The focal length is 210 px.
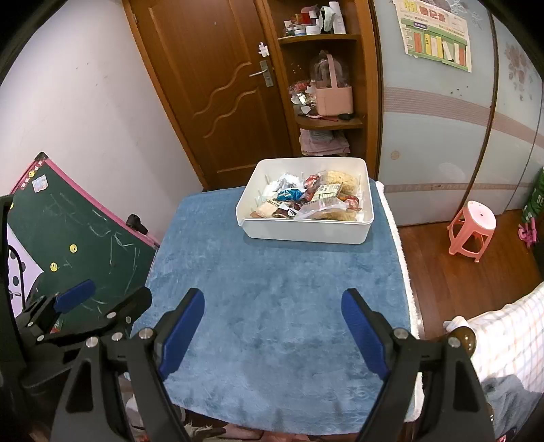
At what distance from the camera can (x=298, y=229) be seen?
449 millimetres

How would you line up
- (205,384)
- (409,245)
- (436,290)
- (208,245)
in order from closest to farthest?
(205,384), (208,245), (436,290), (409,245)

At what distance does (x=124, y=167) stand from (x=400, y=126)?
140.2 centimetres

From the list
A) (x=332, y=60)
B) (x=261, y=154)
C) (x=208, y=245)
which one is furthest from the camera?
(x=261, y=154)

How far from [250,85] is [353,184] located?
3.543 feet

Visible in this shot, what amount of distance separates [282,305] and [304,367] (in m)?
0.135

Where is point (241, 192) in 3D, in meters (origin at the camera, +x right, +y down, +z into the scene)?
(-0.102, -0.134, 0.663)

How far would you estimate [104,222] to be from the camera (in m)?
0.582

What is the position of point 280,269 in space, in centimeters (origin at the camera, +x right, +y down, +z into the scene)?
(1.7, 7.8, 45.9)

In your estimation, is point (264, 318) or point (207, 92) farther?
point (207, 92)

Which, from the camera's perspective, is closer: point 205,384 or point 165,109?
point 205,384

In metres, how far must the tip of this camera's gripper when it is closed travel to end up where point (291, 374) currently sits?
0.285

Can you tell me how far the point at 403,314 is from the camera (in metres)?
0.326

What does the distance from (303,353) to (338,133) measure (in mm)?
1199

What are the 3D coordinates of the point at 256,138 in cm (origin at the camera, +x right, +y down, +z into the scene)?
(-11.8, -71.2, 143.9)

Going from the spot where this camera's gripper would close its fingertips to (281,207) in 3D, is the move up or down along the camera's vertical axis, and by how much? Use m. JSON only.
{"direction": "up", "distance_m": 0.103}

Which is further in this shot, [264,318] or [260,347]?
[264,318]

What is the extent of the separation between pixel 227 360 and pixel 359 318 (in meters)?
0.355

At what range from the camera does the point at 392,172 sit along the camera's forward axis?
89.0cm

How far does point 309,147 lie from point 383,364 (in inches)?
47.35

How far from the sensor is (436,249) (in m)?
1.034

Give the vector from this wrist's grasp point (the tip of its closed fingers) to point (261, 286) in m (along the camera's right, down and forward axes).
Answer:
(-0.026, 0.077, 0.312)

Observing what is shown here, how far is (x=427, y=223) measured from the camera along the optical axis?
1.158 m

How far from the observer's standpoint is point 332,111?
82.4 centimetres

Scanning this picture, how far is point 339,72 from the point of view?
67.0 centimetres

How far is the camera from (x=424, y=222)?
115.1 cm

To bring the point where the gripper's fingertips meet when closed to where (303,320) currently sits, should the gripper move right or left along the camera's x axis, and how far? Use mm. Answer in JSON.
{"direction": "right", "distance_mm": 59}
